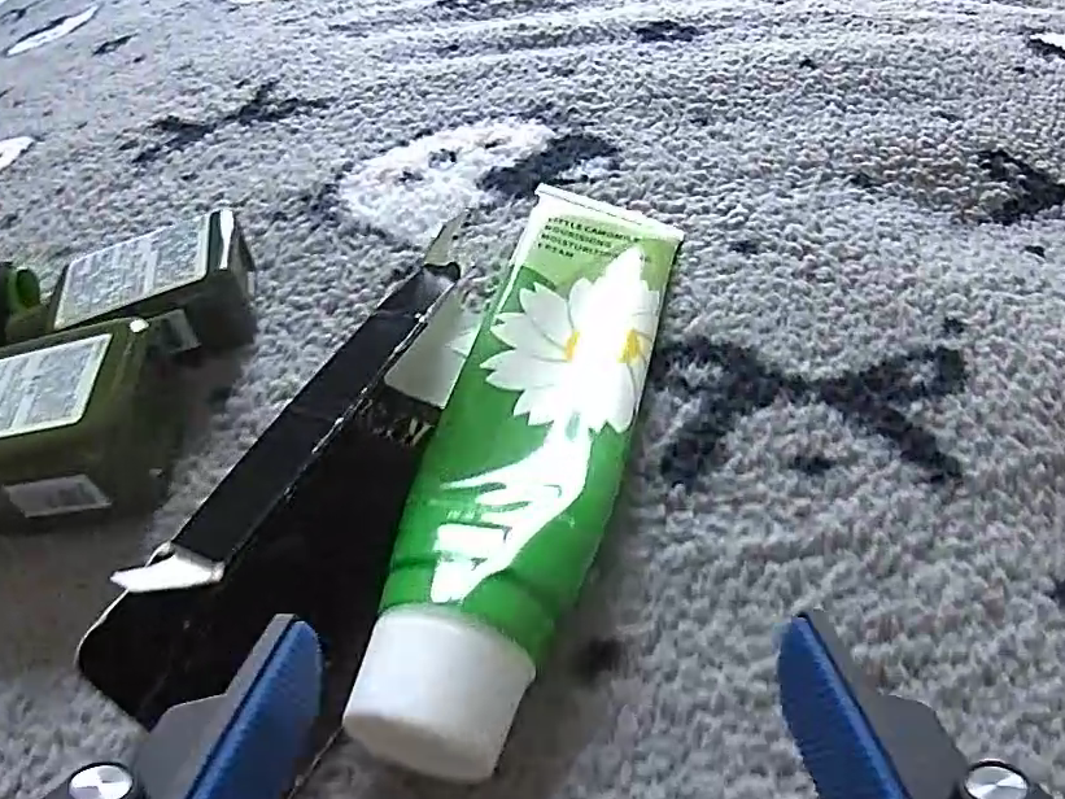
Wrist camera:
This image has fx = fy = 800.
Let's figure out how wide the green tube is. Measure in millimeters. No need to be exact. Leave out the unit.
38

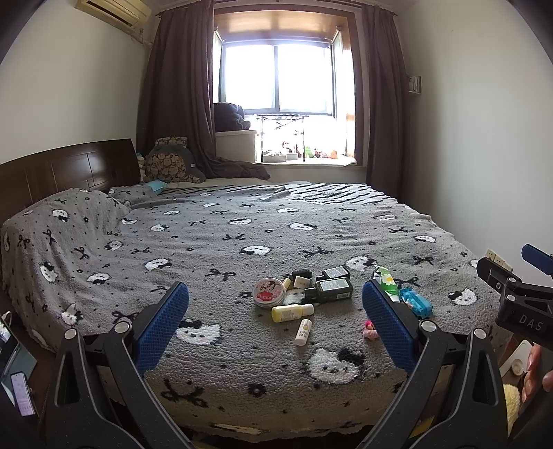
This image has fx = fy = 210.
Let's figure out how wide the round tin is. Measure in millimeters. No need to be exact. Leave out the unit.
66

